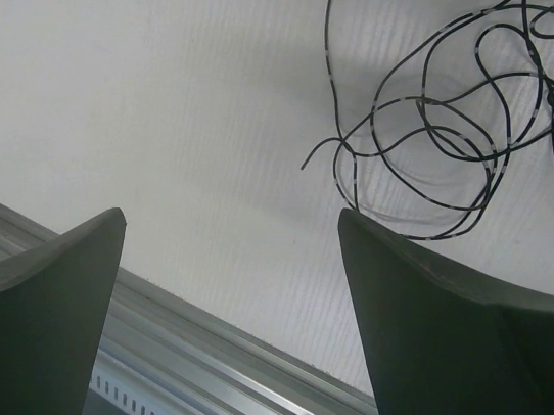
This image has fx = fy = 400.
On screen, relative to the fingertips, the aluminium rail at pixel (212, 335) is lower.
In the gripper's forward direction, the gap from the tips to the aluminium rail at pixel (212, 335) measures 2cm.
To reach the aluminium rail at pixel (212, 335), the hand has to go left.
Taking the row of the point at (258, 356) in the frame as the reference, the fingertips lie above it.
